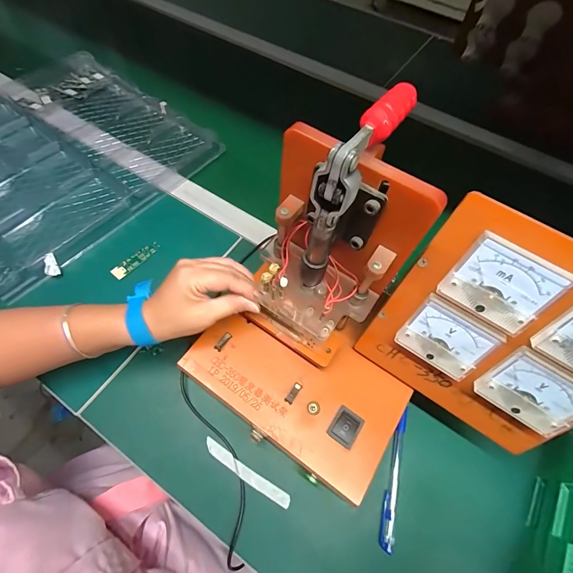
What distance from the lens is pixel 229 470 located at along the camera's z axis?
328 mm

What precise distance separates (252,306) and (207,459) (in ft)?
0.57

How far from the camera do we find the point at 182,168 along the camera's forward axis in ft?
1.73

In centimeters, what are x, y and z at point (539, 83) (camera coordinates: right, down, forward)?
(47.4, -38.2, 60.5)

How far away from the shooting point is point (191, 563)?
0.31 meters

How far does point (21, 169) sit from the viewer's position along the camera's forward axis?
1.620 feet

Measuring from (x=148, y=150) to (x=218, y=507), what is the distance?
53.6 cm

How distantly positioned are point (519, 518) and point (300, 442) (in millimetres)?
252

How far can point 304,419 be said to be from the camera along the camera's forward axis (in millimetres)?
311

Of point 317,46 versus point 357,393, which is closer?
point 357,393

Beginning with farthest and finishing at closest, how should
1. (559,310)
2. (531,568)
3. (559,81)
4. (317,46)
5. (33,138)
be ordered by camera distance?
1. (317,46)
2. (559,81)
3. (33,138)
4. (531,568)
5. (559,310)

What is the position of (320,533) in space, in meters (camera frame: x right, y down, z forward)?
(0.033, 0.246, 0.314)

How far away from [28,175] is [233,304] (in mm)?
449

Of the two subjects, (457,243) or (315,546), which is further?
(315,546)

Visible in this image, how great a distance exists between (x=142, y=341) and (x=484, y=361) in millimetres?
317

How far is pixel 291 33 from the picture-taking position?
93.0 cm

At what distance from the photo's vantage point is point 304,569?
0.30m

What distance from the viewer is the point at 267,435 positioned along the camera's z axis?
30.2cm

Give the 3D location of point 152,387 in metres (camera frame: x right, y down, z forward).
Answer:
(-0.158, 0.118, 0.364)

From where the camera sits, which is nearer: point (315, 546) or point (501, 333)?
point (501, 333)

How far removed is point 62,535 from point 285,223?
0.27m

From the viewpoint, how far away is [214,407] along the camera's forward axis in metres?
0.35

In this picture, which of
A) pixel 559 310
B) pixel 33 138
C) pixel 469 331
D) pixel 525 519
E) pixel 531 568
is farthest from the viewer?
pixel 33 138
